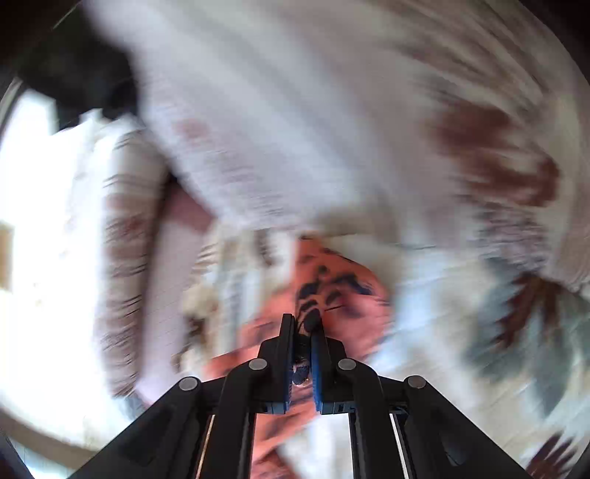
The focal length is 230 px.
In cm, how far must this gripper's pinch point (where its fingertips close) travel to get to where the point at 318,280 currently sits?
3.7

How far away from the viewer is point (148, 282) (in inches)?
19.51

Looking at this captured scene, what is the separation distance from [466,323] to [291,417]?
0.186m

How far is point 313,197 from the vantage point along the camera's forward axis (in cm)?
19.4

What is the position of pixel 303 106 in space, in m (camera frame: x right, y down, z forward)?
(0.002, -0.083, 0.102)

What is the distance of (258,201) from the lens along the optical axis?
26.9 centimetres

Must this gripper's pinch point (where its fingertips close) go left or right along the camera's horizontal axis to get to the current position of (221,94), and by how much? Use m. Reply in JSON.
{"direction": "left", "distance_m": 0.056}

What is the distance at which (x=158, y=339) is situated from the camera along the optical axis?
0.518 m

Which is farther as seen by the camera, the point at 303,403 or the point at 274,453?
the point at 274,453

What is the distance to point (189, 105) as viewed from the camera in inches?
6.06

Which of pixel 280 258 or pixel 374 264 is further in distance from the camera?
pixel 280 258

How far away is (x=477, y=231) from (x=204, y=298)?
0.498 m

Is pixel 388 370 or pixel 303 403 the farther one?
pixel 303 403

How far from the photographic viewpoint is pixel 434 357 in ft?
0.424

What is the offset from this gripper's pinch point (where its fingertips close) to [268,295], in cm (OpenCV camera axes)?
(-4.3, 1.3, 17.6)

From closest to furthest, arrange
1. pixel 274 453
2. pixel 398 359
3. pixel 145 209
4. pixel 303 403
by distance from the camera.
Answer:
pixel 398 359, pixel 303 403, pixel 274 453, pixel 145 209

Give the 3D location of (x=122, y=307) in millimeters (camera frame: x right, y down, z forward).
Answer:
(-418, 115, 406)

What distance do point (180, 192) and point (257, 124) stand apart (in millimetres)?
479

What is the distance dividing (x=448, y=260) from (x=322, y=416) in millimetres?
186

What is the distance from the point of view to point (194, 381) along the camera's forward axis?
0.216ft

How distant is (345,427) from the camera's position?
161 millimetres

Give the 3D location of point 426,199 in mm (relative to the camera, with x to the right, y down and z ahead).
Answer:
(73, -34, 112)

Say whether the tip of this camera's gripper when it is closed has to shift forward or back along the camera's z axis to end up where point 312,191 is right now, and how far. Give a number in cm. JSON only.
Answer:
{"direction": "forward", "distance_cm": 5.6}

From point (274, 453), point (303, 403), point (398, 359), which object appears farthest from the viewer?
point (274, 453)

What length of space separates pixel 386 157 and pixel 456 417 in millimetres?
119

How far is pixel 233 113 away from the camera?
0.450ft

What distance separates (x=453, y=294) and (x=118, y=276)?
56.7cm
